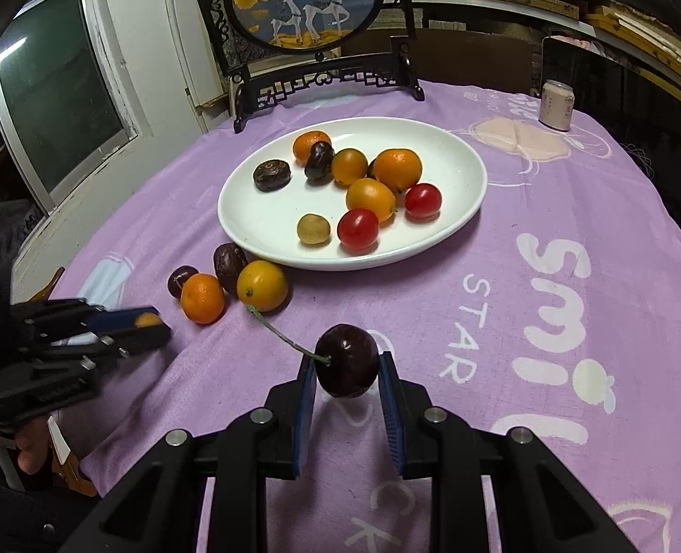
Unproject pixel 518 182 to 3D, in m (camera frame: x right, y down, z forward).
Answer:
(0.193, -0.106, 0.261)

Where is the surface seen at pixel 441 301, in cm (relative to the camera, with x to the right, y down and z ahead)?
(6.8, 1.6, 18.8)

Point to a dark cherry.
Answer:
(347,367)

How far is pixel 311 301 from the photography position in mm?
205

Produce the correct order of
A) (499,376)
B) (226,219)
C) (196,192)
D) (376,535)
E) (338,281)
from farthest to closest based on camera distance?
1. (196,192)
2. (226,219)
3. (338,281)
4. (499,376)
5. (376,535)

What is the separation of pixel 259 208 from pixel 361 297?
15.1 centimetres

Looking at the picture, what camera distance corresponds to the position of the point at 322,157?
26.6cm

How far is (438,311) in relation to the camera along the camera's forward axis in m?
0.182

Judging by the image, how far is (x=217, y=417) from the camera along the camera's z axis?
15.6cm

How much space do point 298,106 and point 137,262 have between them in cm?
46.7

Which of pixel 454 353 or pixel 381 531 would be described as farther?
pixel 454 353

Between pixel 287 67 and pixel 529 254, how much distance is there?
0.574 m

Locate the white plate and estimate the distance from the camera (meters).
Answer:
(466, 170), 0.247 meters

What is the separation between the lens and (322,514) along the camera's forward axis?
4.35 inches

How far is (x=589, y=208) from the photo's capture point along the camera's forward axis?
0.715ft

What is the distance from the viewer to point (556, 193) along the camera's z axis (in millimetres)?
241

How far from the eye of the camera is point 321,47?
1.468ft

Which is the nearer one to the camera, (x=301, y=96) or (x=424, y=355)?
(x=424, y=355)

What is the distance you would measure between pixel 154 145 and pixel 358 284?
4.655 feet
